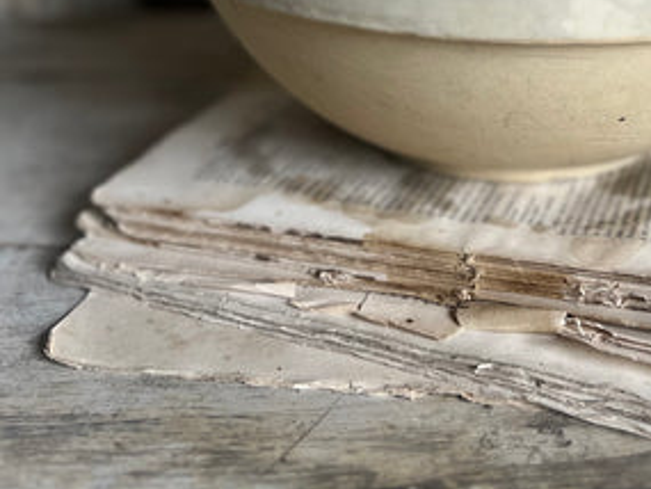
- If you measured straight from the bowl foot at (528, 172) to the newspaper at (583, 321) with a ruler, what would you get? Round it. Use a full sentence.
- The distance from the bowl foot at (528, 172) to the newspaper at (583, 321) is 3 inches.
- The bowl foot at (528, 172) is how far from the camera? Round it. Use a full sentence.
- The estimated depth of the bowl foot at (528, 172) from the camera is 28 inches.
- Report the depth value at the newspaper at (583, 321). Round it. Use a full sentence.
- The photo places the newspaper at (583, 321) at a depth of 26 inches.
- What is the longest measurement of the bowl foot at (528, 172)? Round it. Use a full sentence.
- The longest measurement of the bowl foot at (528, 172) is around 3 inches.
